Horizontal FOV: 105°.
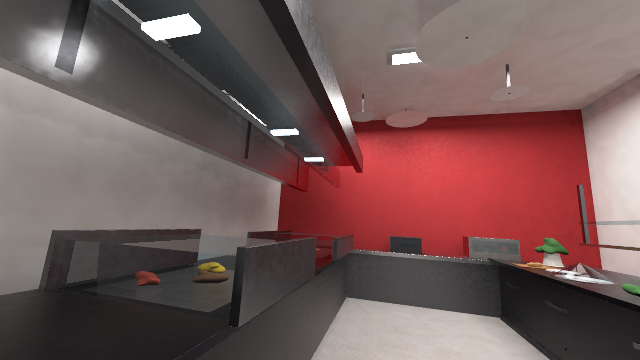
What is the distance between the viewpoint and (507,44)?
286.9cm

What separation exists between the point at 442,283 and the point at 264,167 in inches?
147.61

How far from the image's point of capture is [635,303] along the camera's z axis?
71.41 inches

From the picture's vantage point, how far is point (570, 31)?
312.9 cm

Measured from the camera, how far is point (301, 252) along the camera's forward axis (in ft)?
6.146

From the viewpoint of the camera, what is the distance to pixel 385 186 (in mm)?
5725

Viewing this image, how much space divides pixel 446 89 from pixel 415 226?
281.7cm

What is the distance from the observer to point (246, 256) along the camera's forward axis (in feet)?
3.742

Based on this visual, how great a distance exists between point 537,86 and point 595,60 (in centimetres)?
75.3

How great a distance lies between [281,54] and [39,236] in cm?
237.8

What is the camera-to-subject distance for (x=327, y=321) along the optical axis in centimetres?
328.8

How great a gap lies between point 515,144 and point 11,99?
718.7 centimetres

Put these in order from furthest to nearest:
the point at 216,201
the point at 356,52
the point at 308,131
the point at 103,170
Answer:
the point at 216,201 > the point at 356,52 > the point at 308,131 > the point at 103,170

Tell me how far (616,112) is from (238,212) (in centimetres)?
679.1

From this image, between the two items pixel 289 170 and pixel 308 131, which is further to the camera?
pixel 289 170

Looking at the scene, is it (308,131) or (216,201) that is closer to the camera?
(308,131)

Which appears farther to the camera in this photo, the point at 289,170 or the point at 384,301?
the point at 384,301

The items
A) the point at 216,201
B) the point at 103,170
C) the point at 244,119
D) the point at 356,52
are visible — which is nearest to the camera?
the point at 103,170

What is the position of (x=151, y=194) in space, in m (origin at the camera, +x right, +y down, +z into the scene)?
(-1.962, 0.169, 2.892)

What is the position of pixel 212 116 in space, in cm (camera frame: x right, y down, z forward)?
(-106.0, -62.6, 244.9)

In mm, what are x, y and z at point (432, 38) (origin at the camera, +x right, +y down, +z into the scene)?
(1288, -1620, 2843)

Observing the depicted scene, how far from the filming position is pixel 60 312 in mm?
1140

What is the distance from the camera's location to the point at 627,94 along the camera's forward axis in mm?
4036
